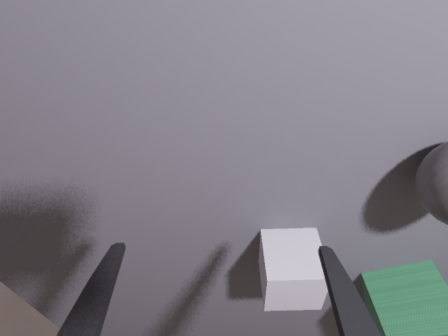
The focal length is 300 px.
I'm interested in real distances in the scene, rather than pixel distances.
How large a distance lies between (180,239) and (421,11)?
20.8cm

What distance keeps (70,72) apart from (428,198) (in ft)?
0.670

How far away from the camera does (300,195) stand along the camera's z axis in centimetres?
21.3

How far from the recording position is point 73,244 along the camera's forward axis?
24.6 centimetres

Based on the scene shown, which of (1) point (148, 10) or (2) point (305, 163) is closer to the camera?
(1) point (148, 10)

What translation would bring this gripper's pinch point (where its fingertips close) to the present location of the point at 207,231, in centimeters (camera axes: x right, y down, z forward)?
(-1.2, 1.5, 10.2)

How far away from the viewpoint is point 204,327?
1.143 feet

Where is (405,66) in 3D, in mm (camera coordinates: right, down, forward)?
(93, -52, 154)

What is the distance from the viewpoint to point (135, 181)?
203mm

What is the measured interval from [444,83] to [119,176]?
19.6 cm

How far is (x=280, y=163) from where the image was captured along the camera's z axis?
0.194 meters

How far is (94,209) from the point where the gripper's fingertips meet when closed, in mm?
127

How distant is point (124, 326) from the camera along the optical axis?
0.345m

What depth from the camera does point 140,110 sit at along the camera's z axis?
16.9 cm

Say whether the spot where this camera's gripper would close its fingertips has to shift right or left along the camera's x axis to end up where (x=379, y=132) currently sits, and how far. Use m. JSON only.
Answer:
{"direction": "right", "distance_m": 0.093}

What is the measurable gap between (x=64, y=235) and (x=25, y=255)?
0.158 feet

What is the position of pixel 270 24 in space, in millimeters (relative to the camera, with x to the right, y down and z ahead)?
(21, -67, 141)

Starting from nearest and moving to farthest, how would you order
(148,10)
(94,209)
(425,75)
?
(148,10), (425,75), (94,209)

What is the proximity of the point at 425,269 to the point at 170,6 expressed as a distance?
0.282 m

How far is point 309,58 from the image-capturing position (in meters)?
0.151

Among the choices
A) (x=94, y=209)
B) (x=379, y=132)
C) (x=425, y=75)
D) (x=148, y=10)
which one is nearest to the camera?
(x=148, y=10)

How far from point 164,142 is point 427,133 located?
157 millimetres

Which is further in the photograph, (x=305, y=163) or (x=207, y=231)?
(x=207, y=231)

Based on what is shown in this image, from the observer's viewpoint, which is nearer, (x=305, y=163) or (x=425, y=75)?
(x=425, y=75)

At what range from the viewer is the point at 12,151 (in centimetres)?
18.6

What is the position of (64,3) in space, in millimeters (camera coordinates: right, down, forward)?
(-71, -73, 134)
